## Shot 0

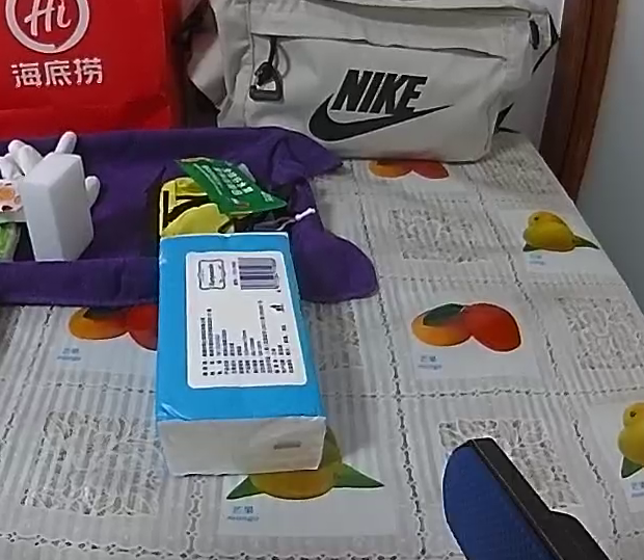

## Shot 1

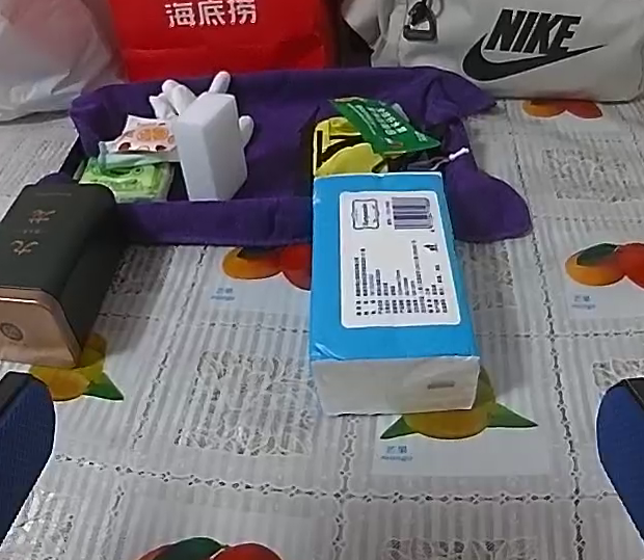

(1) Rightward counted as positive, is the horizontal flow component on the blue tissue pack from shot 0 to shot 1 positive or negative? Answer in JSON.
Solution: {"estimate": "positive"}
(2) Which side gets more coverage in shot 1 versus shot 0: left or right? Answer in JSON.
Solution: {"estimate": "left"}
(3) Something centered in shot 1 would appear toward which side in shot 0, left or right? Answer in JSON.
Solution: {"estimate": "left"}
